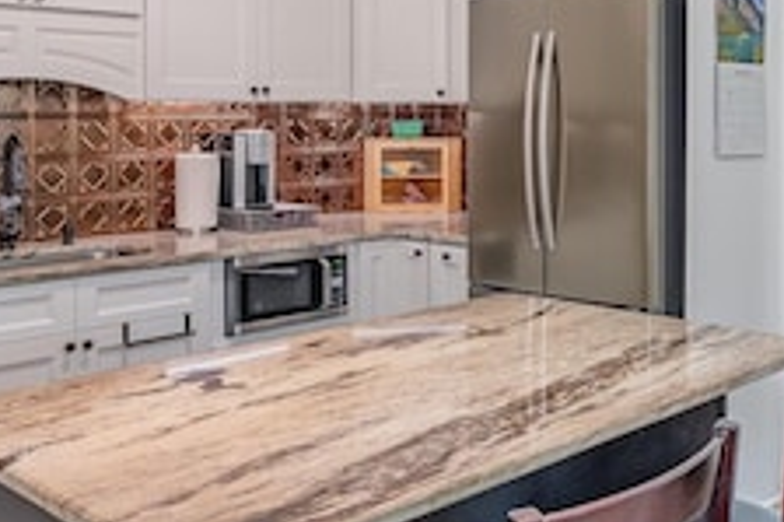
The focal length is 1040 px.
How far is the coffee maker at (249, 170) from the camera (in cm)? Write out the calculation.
Edge pixels: (249, 127), (249, 211)
Physical span ≈ 32.5 cm
Apparent span = 211 − 127 = 84 px
Distance from the camera = focal length × physical span ÷ apparent span = 1040 × 32.5 ÷ 84 = 402.4 cm
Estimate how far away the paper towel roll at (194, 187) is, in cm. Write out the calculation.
Edge pixels: (197, 150), (197, 235)
Physical span ≈ 30.9 cm
Apparent span = 235 − 150 = 85 px
Distance from the camera = focal length × physical span ÷ apparent span = 1040 × 30.9 ÷ 85 = 378.1 cm
